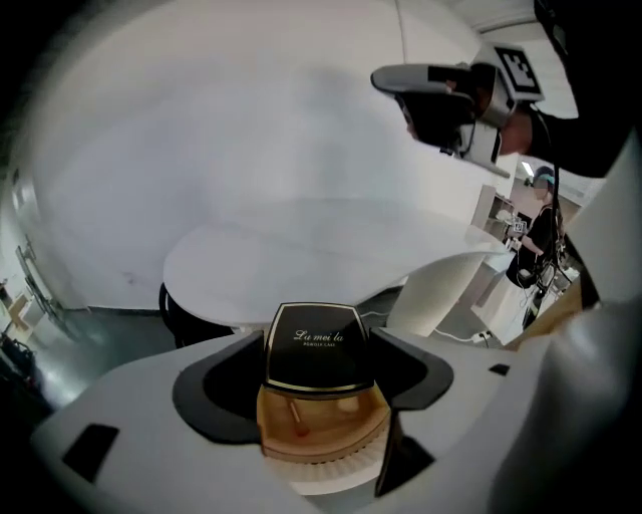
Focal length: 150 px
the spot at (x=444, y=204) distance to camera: 0.835 meters
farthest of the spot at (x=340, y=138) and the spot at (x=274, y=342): The spot at (x=340, y=138)
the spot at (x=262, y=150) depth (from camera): 0.512 meters
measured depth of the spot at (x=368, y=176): 0.657 meters
